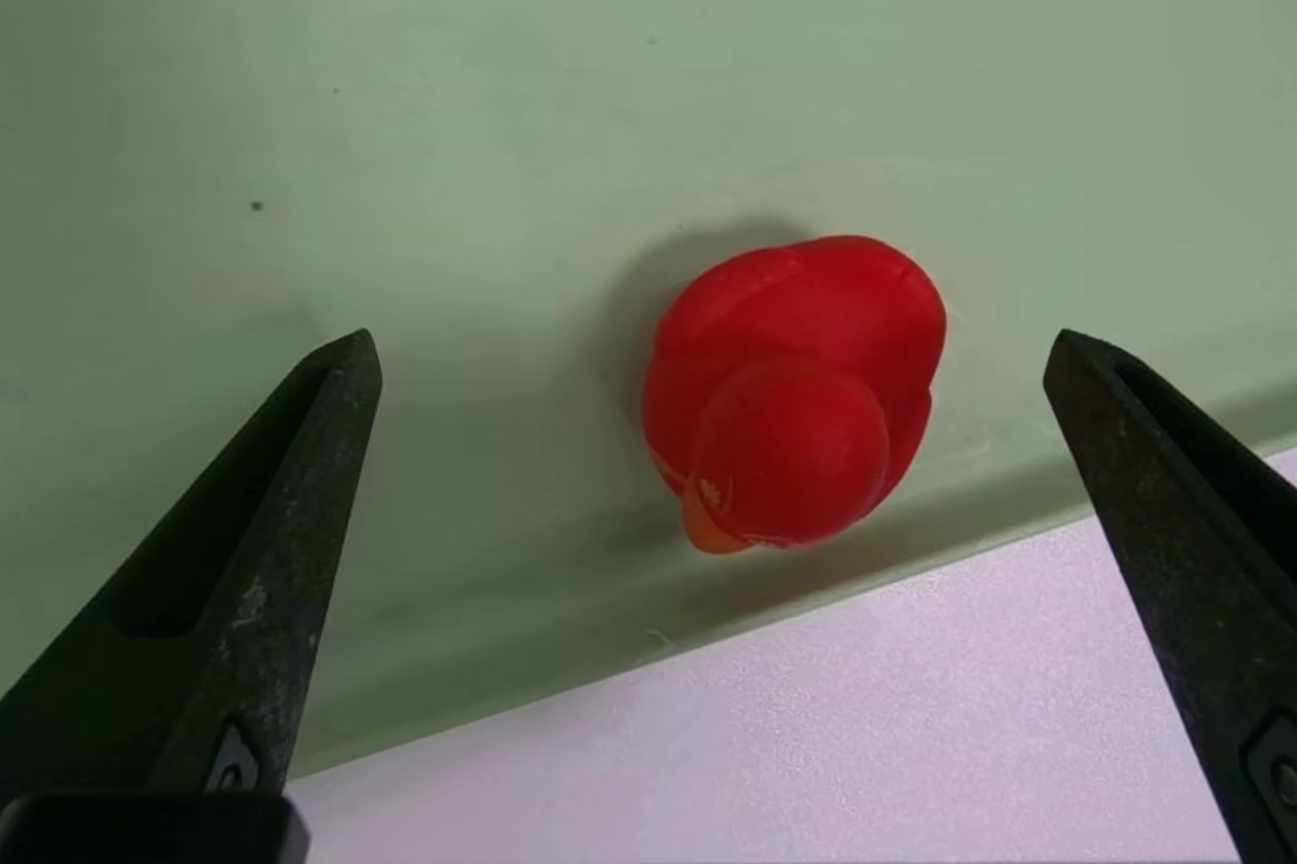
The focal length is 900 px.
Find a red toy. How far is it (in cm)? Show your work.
Position in the image: (797, 341)
Edge pixels: (644, 422), (935, 369)
Size in the image = √((935 - 644)² + (422 - 369)²) = 296 px
True size ≈ 4.6 cm
Distance from the camera = focal length × true size / size in the image = 900 × 4.6 / 296 = 14.0 cm
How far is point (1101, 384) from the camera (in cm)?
10.7
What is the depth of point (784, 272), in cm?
13.0
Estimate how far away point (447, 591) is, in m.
0.153
